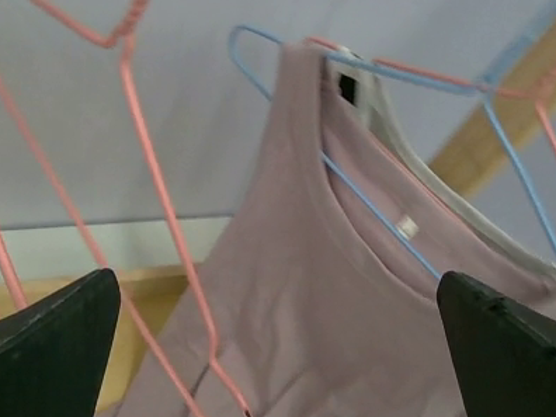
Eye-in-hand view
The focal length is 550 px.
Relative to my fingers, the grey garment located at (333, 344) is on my right.
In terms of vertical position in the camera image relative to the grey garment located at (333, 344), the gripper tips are further up.
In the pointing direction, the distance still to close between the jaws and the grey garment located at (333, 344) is 15.4 cm.
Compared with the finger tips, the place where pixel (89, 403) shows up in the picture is lower.
